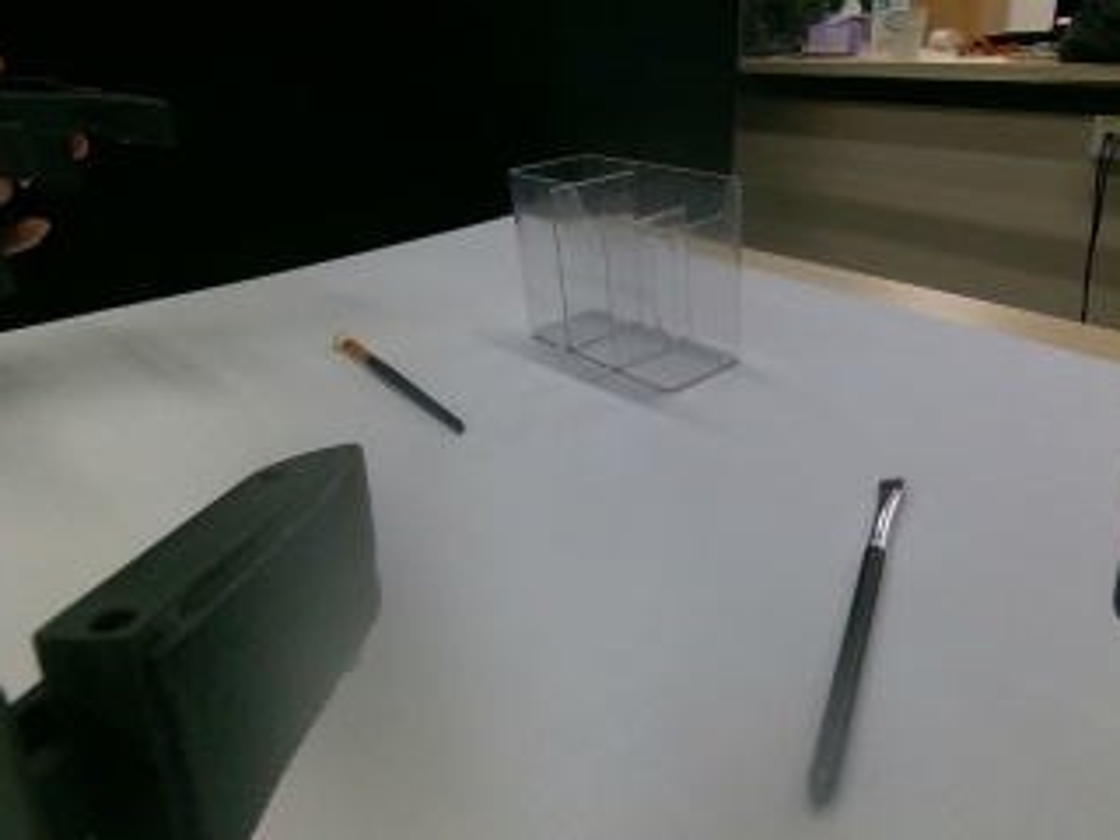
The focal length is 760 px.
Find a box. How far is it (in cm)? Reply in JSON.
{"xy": [628, 257], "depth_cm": 37.3}
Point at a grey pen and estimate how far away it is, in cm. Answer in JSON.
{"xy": [890, 495], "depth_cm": 29.9}
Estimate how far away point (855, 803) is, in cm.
18.7
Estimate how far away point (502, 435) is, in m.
0.361
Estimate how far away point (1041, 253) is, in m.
1.419
